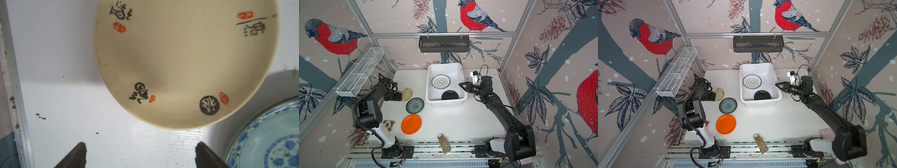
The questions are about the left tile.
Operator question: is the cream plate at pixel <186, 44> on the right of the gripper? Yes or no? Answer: yes
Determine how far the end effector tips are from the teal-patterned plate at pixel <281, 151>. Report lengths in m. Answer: ~0.157 metres
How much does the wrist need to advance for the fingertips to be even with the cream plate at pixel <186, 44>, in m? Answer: ~0.064 metres
